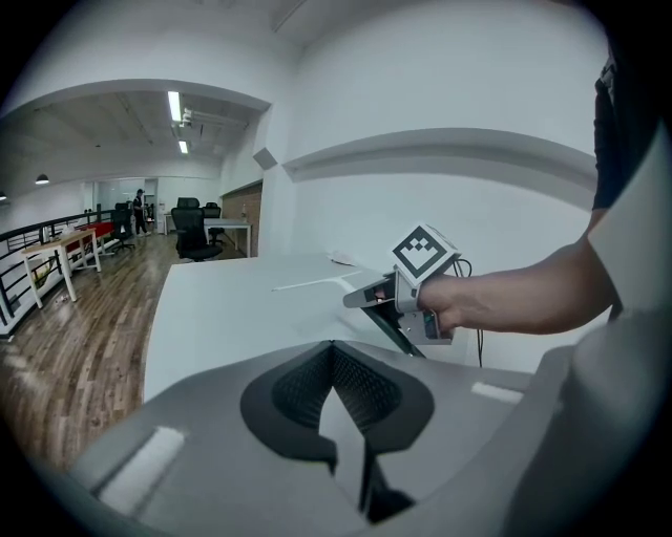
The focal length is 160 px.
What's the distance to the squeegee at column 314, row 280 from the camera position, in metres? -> Around 0.693m.
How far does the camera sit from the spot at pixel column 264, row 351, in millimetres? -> Around 292mm.
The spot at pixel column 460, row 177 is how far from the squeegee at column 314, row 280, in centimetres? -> Around 85.3cm, point to point.
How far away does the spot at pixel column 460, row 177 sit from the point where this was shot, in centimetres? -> I'd estimate 57.8cm.
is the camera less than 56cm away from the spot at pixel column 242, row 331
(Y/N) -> Y
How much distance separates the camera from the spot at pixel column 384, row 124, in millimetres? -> It's roughly 634mm from the lens.
